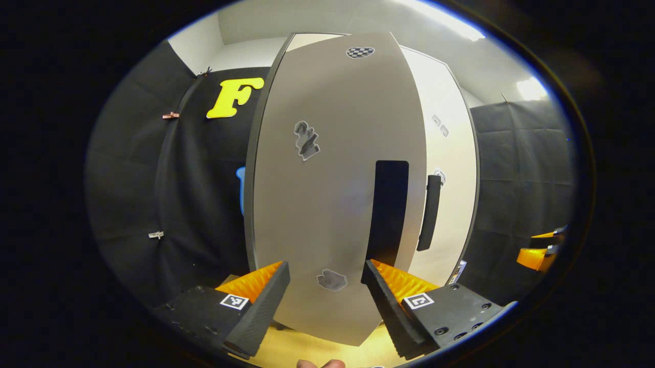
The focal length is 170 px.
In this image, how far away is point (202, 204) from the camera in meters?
0.652

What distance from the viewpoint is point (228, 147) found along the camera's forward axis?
0.687 m

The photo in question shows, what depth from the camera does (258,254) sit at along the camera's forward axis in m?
0.265

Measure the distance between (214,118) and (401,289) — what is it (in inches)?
39.07

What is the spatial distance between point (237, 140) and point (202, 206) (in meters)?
0.418

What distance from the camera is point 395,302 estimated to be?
0.221 feet

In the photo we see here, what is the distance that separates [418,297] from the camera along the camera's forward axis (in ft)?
0.204

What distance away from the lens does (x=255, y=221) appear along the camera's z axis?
263 millimetres

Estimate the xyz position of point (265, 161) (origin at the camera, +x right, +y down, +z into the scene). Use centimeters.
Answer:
(-10.2, -4.6, 25.3)

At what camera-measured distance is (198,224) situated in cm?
64.2

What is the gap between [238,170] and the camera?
70.7cm

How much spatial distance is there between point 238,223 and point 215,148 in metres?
0.445

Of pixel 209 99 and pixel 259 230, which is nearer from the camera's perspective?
pixel 259 230

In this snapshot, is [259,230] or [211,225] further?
[211,225]

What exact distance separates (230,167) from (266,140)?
57.6 centimetres

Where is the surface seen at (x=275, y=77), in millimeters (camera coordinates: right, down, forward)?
(-107, -255, 254)

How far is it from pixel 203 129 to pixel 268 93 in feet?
2.192

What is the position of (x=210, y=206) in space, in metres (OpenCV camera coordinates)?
(-0.587, 0.117, 0.668)

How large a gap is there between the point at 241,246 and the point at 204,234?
223mm

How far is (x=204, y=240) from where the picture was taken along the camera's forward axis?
0.653m
